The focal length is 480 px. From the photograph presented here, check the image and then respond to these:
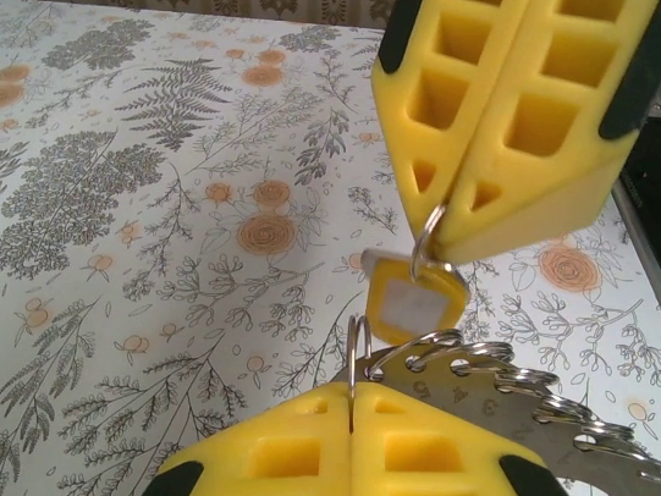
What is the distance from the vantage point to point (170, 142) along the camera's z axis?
0.39 m

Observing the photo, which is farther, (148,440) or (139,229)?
(139,229)

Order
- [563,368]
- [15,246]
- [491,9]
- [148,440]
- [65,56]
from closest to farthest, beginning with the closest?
1. [491,9]
2. [148,440]
3. [563,368]
4. [15,246]
5. [65,56]

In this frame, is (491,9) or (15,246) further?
(15,246)

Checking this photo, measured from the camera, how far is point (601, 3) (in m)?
0.08

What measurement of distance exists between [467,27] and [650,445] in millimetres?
243

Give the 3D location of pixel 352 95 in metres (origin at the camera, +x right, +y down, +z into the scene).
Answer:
(0.021, -0.145, 0.448)

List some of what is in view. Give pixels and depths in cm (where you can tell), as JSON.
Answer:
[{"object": "yellow key", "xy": [411, 301], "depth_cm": 10.6}, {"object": "thin keyring", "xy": [352, 359]}]

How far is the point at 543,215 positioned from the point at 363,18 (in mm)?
584

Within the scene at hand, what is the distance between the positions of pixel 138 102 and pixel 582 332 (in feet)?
1.32

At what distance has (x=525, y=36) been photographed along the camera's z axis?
8.2cm

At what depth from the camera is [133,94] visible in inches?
17.24

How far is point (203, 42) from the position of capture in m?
0.51

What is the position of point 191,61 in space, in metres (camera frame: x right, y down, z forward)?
(-0.143, -0.191, 0.483)

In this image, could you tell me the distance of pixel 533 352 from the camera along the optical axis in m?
0.27

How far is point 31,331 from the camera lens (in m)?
0.27

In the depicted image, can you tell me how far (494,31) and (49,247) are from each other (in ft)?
1.03

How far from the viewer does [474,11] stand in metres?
0.09
